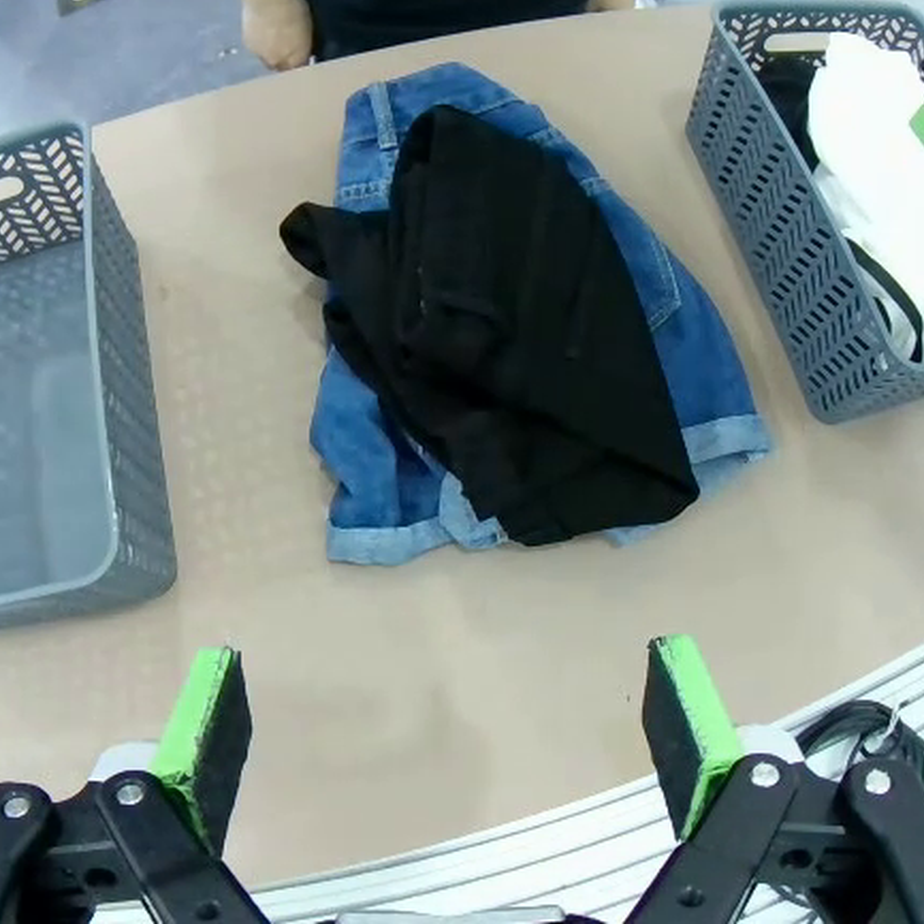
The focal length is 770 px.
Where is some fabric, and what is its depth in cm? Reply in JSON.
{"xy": [397, 506], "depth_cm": 46.0}
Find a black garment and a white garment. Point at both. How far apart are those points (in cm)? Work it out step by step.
Black garment: at (483, 306), depth ≈ 42.9 cm
White garment: at (901, 197), depth ≈ 41.6 cm
Gap across the image ≈ 28.3 cm
Depth gap = 42.9 - 41.6 = 1.3 cm
Straight-line distance = √(gap across the image² + depth gap²) = √(28.3² + 1.3²) = 28.3 cm
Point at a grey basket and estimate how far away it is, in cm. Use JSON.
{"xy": [801, 263], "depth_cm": 46.8}
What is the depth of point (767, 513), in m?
0.48
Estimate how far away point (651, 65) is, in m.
0.61
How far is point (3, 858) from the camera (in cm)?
7.5
